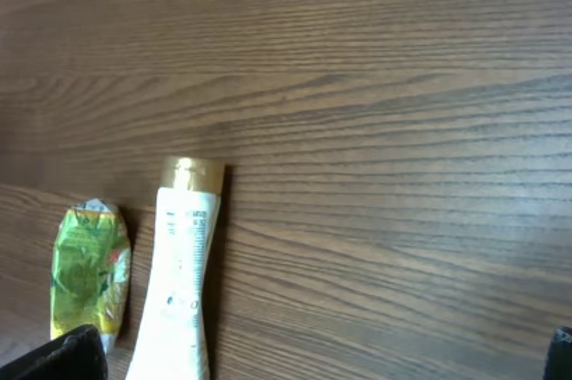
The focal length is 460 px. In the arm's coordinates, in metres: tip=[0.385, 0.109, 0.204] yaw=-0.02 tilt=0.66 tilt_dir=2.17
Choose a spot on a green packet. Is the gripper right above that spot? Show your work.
Green packet: at (93, 247)
Where the gripper would land: (462, 270)
Offset right in the image ≈ -0.292 m
Offset up in the image ≈ 0.007 m
Image right, in the arm's axes = (cos(yaw), sin(yaw)) = (cos(-0.02), sin(-0.02)) = (1.000, -0.020)
Image up, in the arm's axes = (-sin(yaw), cos(yaw)) = (0.020, 1.000)
Move = offset right × image right + offset up × image up = -0.292 × (1.000, -0.020) + 0.007 × (0.020, 1.000) = (-0.292, 0.013) m
New position = tip + move = (0.385, 0.109) + (-0.292, 0.013) = (0.093, 0.122) m
Distance to move = √((-0.292)² + 0.013²) = 0.292 m
Lined up (within 0.02 m)? 0.292 ≥ 0.02, so no
